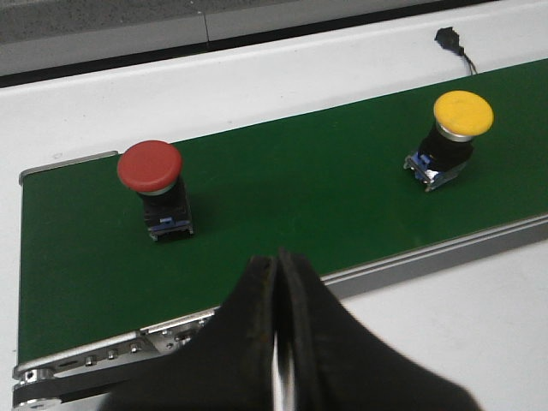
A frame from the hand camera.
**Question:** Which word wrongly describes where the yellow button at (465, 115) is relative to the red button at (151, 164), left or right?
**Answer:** left

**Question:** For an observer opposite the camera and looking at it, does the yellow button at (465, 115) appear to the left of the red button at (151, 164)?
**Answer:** yes

